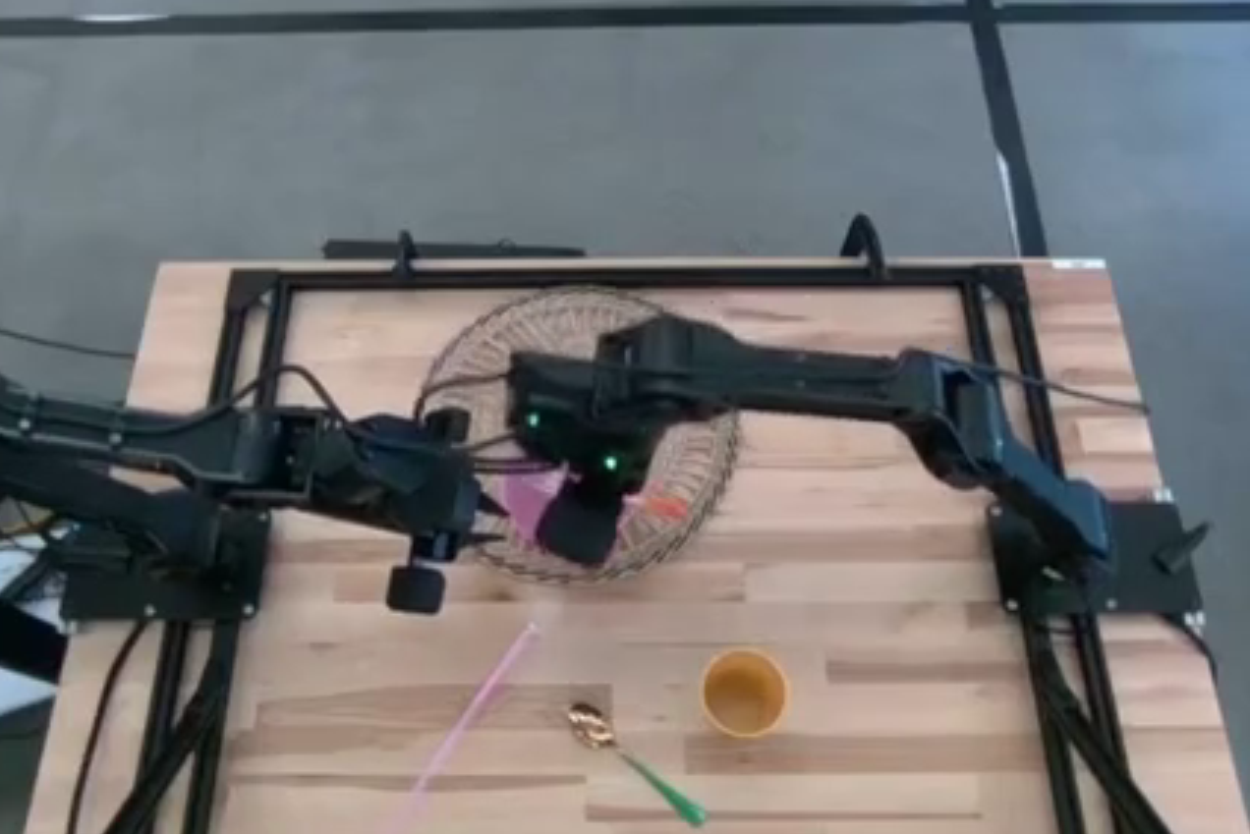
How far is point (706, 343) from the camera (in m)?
0.677
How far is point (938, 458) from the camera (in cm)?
71.2
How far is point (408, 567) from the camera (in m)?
0.778
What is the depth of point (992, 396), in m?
0.741
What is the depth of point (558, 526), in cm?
77.1
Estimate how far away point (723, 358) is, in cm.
67.5
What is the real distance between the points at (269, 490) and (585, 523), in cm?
24.8
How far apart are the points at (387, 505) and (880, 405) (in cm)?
39.2
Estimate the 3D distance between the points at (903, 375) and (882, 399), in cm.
2.6
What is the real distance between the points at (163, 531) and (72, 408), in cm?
21.4
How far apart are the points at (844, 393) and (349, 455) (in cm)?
36.3
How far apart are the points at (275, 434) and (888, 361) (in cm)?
46.7
